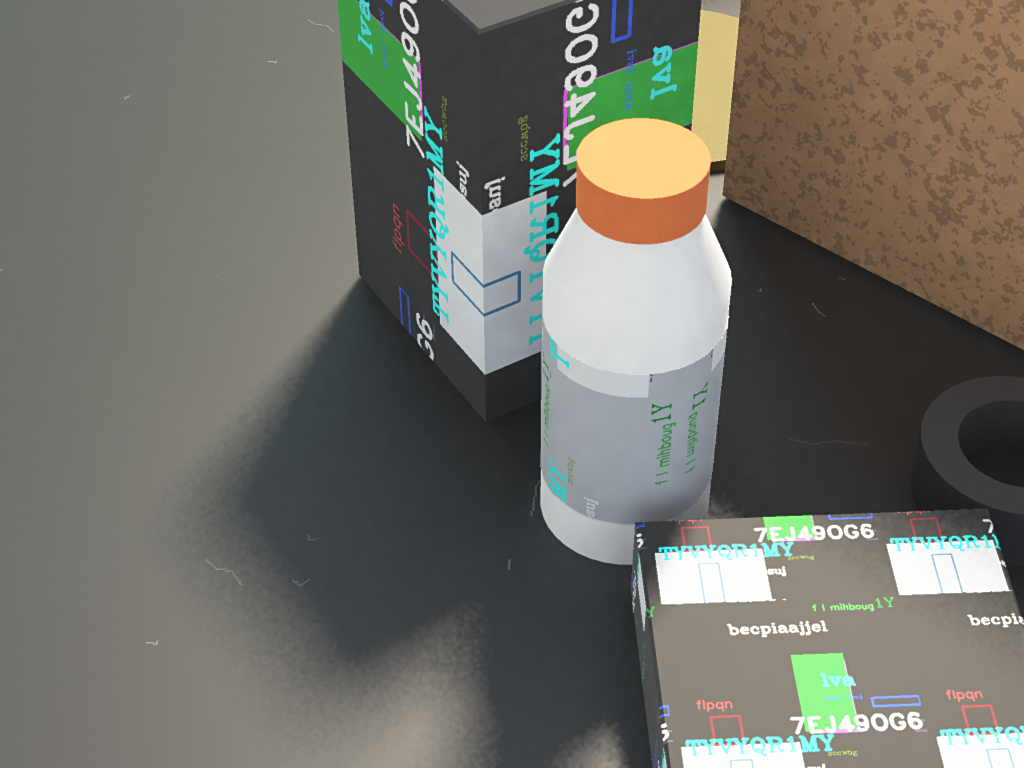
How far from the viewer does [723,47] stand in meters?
0.638

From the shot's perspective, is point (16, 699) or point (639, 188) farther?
point (16, 699)

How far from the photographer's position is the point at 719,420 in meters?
0.510

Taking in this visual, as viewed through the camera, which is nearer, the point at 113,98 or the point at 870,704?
the point at 870,704

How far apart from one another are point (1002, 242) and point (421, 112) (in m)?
0.170

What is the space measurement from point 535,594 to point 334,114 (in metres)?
0.220

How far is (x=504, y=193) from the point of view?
45.8 cm

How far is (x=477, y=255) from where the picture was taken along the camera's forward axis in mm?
470

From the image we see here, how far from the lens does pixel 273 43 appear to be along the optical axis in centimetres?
64.9

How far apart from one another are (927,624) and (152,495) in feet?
0.675

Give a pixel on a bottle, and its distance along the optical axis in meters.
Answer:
[632,341], 0.418 meters

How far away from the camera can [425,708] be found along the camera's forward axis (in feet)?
1.440

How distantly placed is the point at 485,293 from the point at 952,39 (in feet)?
0.468

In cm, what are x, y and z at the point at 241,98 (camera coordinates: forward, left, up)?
(62.4, 9.2, 9.8)

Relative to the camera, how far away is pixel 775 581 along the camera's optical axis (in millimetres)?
432

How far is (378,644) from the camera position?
45.3 centimetres

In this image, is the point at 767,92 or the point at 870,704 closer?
the point at 870,704

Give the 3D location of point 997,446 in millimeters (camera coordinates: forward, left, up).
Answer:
(500, -133, -17)
